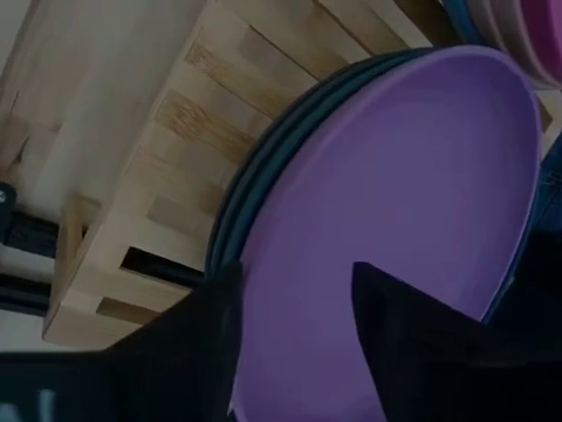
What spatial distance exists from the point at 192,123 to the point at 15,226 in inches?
8.05

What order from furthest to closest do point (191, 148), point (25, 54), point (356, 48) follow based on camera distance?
point (25, 54), point (356, 48), point (191, 148)

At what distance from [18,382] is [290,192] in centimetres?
9.4

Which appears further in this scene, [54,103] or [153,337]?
[54,103]

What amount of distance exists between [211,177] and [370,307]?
106 millimetres

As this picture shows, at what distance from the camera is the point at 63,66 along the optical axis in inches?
10.63

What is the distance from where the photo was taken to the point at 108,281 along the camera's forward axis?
6.61 inches

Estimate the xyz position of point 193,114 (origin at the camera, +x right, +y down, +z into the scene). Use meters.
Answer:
(-0.037, -0.041, 0.160)

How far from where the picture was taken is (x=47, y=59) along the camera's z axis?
0.866 feet

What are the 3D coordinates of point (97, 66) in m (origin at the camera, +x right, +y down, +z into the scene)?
(-0.138, -0.109, 0.280)

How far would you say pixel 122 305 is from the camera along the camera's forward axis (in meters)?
0.175

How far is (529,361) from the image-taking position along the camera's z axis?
0.150 feet

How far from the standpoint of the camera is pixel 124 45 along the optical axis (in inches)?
11.14

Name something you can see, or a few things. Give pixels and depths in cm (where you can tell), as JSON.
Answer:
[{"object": "slatted wooden shelf", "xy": [184, 130], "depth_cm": 16.1}, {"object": "purple plate", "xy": [405, 189]}]

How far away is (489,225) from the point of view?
0.679 ft

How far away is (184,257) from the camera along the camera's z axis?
181 millimetres

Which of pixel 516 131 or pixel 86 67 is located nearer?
pixel 516 131

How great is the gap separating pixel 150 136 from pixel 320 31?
0.089m
